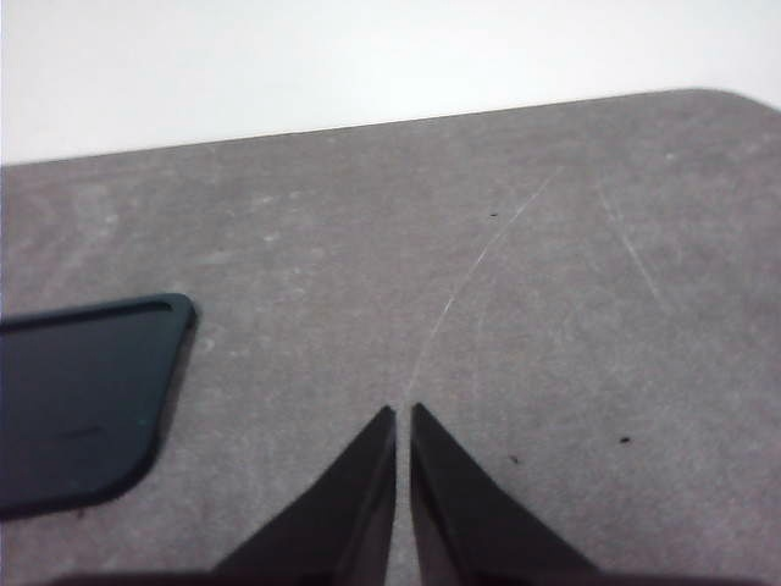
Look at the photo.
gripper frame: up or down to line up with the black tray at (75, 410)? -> You'd move down.
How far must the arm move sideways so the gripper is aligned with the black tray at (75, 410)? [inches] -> Should be 6.9 inches left.
